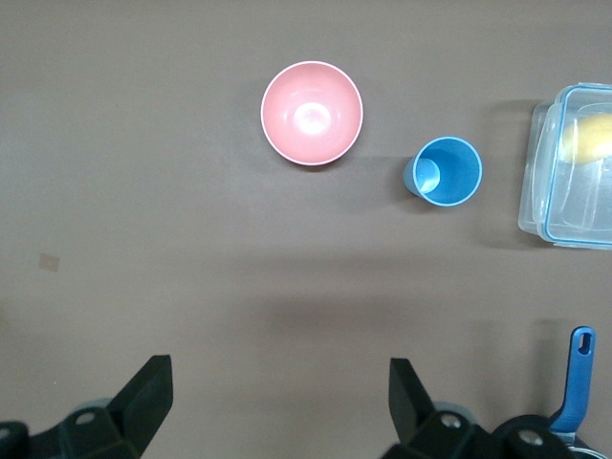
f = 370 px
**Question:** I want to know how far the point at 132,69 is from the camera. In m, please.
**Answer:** 0.537 m

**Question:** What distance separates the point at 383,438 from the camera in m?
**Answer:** 0.591 m

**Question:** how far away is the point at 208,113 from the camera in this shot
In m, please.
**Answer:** 0.542 m

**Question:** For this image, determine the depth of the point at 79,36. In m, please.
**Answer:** 0.533 m

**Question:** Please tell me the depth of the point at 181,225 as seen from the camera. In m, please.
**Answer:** 0.558 m

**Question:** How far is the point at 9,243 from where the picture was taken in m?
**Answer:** 0.562 m

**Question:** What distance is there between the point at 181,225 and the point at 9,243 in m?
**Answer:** 0.269 m

